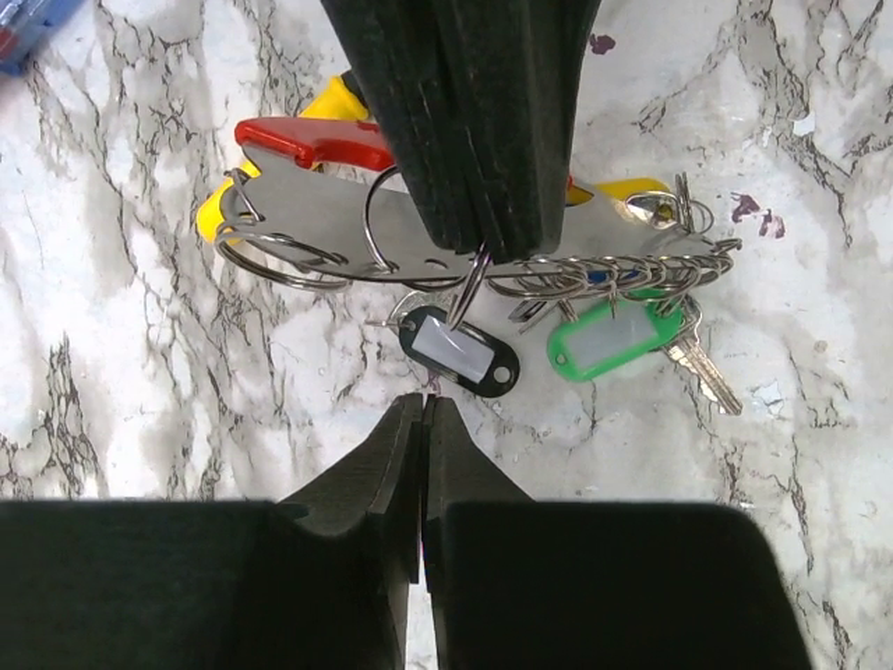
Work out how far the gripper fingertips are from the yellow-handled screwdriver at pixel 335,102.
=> 12.6 centimetres
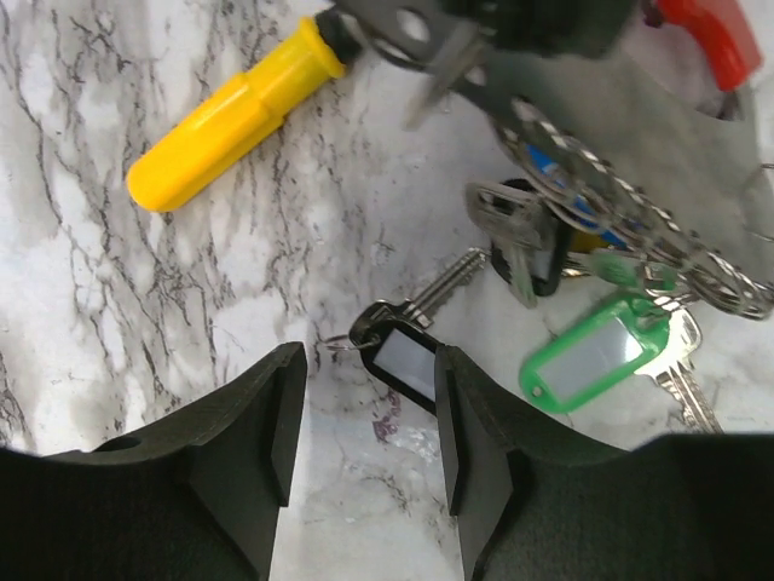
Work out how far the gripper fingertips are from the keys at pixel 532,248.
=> 6.0 centimetres
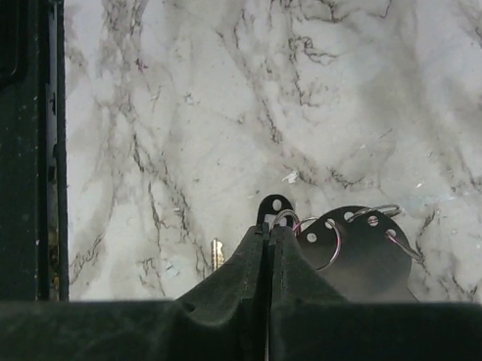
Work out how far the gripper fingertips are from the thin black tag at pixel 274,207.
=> 7.5 centimetres
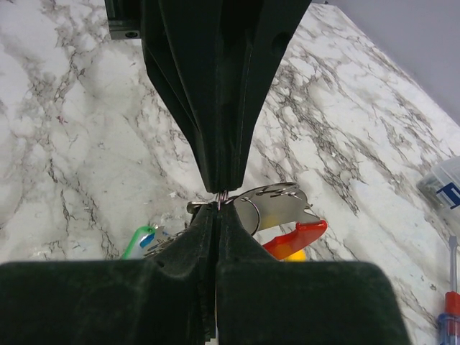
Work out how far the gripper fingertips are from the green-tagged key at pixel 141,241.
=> 13.2 centimetres
